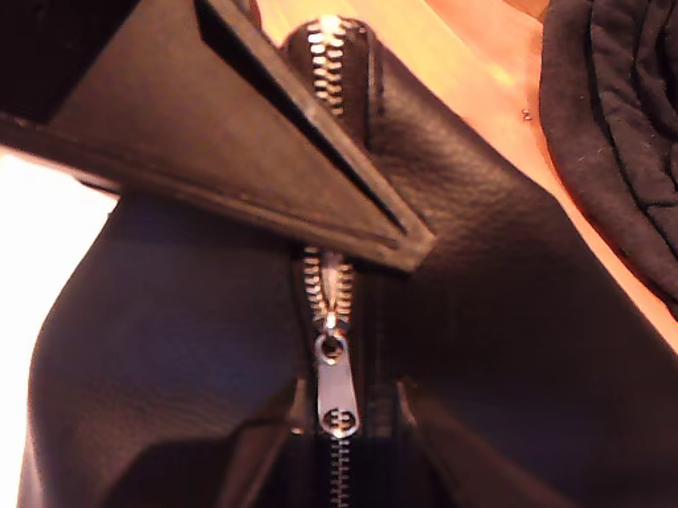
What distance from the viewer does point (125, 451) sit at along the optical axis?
0.407 ft

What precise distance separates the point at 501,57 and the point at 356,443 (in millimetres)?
309

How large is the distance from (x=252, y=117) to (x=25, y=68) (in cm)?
3.7

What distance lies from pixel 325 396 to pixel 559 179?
0.24 m

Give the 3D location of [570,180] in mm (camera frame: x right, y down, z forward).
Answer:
(115, -36, 300)

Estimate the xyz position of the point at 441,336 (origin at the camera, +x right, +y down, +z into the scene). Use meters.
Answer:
(0.020, 0.016, 0.116)

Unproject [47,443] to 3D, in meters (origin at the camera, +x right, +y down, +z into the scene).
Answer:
(-0.062, 0.040, 0.127)

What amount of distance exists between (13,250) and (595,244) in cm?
27.9

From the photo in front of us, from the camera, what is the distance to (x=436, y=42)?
37.4 centimetres

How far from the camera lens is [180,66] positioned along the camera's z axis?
10.9 centimetres

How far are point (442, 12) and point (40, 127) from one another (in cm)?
34.1

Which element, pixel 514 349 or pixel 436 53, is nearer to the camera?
pixel 514 349

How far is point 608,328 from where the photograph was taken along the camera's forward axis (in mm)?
119

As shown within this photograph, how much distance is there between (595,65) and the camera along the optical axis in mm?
308

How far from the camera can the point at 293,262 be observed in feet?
0.38

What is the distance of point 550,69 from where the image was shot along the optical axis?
1.054 ft

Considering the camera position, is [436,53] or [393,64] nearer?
[393,64]

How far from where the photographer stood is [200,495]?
0.08 m

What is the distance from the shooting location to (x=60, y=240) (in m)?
0.30

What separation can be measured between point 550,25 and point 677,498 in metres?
0.27
